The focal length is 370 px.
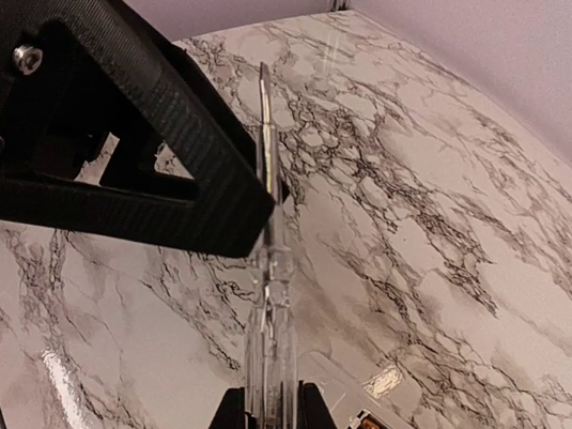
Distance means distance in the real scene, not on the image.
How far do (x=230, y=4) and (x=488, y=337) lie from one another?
25.27 inches

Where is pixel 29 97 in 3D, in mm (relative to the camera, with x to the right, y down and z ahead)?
(-57, -26, 65)

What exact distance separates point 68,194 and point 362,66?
1.684 ft

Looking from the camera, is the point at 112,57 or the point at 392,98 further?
the point at 392,98

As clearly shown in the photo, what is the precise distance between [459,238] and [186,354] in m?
0.27

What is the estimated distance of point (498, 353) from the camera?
0.26 meters

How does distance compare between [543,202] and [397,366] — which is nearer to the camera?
[397,366]

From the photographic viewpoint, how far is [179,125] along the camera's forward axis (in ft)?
0.23

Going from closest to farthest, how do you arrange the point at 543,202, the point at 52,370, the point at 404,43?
the point at 52,370 → the point at 543,202 → the point at 404,43

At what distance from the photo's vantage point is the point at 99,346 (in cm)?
23.0

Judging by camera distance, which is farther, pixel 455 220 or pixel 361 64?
pixel 361 64

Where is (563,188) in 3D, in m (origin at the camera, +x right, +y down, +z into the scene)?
(0.380, -0.035, 0.405)

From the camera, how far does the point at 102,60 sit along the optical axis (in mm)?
62

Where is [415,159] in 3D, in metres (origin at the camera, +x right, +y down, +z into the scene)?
(0.144, -0.060, 0.392)

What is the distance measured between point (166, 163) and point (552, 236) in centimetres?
43.0

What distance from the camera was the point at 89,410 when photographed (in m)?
0.20

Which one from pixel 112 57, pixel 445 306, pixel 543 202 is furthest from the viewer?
pixel 543 202

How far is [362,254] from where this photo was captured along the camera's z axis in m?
0.31

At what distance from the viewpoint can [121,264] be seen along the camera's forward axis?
27.3 centimetres

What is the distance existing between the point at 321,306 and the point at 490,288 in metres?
0.16

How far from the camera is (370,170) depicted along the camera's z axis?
37.0 centimetres

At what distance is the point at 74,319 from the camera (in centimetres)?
23.8

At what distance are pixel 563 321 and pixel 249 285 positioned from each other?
1.009 ft
